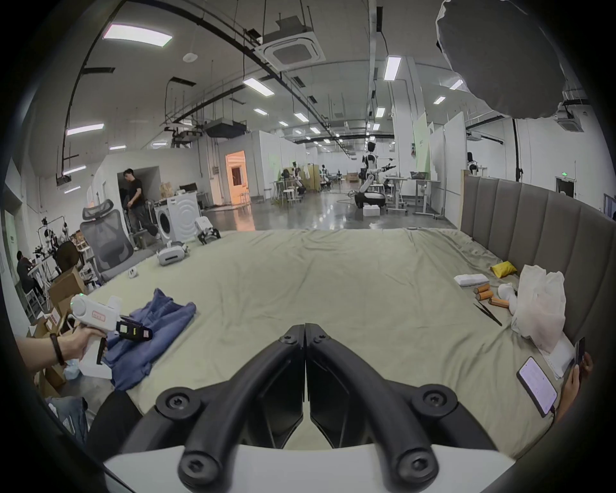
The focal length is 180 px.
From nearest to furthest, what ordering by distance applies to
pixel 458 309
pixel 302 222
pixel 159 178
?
pixel 458 309 < pixel 302 222 < pixel 159 178

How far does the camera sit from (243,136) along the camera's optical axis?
6.232 m

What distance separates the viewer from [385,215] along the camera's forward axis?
11.215 feet

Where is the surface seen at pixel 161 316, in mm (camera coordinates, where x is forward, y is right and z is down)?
(409, -443, 210)

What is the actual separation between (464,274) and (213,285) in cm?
89.3

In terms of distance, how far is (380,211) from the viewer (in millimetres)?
3617

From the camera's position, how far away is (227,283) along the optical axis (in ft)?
2.021

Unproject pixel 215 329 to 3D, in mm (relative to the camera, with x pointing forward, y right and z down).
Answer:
(404, -242, 213)

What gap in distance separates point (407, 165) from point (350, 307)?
19.349 ft

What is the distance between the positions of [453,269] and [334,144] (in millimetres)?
7357

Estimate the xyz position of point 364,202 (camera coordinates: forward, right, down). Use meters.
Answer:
(3.860, 1.249, -0.984)

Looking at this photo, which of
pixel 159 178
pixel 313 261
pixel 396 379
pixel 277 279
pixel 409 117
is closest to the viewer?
pixel 396 379

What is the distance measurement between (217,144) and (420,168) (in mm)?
7696

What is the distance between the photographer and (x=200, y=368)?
0.289 meters

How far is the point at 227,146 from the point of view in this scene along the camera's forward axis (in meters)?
6.509

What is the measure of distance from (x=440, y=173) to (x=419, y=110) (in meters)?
3.331

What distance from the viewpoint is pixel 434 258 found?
629 mm

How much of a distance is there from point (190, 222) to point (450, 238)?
3.181 metres

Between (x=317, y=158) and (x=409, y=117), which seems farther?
(x=317, y=158)

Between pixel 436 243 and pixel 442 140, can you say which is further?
pixel 442 140

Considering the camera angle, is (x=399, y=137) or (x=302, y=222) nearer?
(x=302, y=222)

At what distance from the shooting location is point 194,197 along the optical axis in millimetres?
2541

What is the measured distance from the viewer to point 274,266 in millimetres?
717
